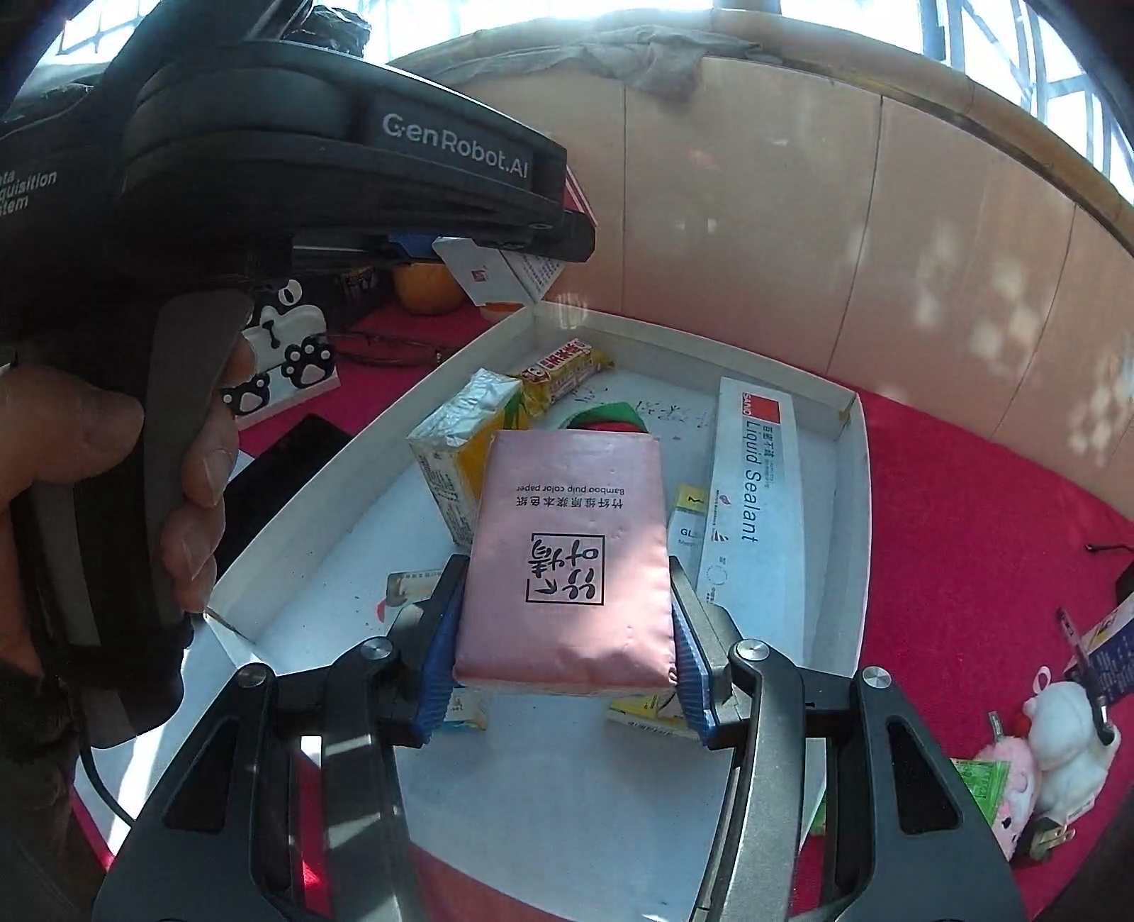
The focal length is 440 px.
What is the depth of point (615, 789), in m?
0.132
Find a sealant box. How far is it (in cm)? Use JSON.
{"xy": [755, 490], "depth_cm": 16.9}
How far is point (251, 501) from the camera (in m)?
0.228
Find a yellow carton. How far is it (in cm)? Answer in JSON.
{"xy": [454, 447], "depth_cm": 15.9}
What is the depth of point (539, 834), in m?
0.120
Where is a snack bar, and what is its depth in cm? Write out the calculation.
Pixel: (560, 369)
Edges: (542, 357), (570, 391)
Size in the image = √((570 - 542)² + (391 - 357)²) = 44 px
Real size ≈ 3.0 cm
Distance from the camera = focal length × real size / size in the image = 440 × 3.0 / 44 = 30.0 cm
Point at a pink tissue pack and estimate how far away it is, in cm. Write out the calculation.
Pixel: (568, 547)
Edges: (470, 562), (667, 562)
Size in the image = 667 - 470 = 197 px
Real size ≈ 4.7 cm
Distance from the camera = focal length × real size / size in the image = 440 × 4.7 / 197 = 10.5 cm
